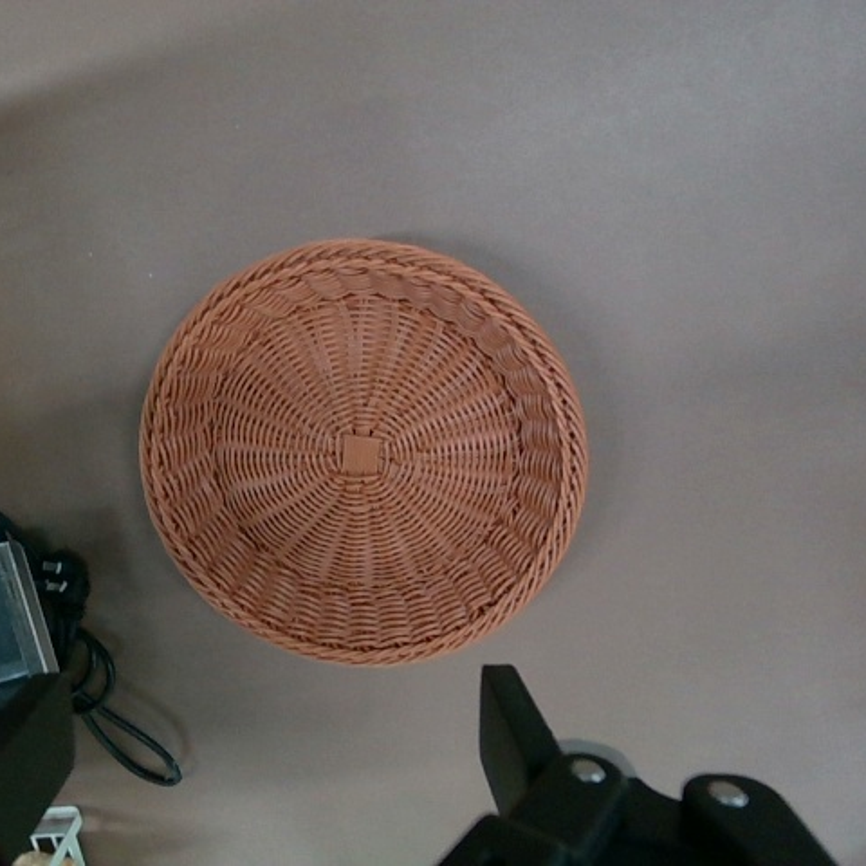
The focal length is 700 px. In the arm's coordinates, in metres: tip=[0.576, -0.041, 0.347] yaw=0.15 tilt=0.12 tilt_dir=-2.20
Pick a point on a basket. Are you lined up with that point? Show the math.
Basket: at (363, 451)
Going straight down, the gripper lands at: (394, 396)
Offset right in the picture: about -0.022 m
Offset up in the picture: about -0.040 m
Picture right, in the arm's axes = (cos(yaw), sin(yaw)) = (cos(0.15), sin(0.15)) = (0.989, 0.149)
Picture up, in the arm's axes = (-sin(yaw), cos(yaw)) = (-0.149, 0.989)
Move = offset right * picture right + offset up * picture up = -0.022 * (0.989, 0.149) + (-0.040) * (-0.149, 0.989) = (-0.016, -0.043) m
Goal = tip + move = (0.576, -0.041) + (-0.016, -0.043) = (0.560, -0.084) m
Length of the move = sqrt((-0.016)^2 + (-0.043)^2) = 0.046 m
Lined up (within 0.02 m)? 0.046 >= 0.02, so no
